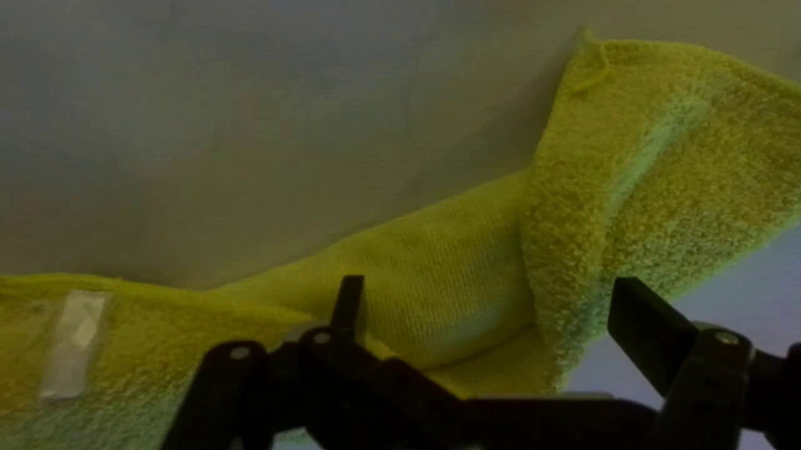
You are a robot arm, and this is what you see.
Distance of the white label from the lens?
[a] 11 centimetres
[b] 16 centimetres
[b]
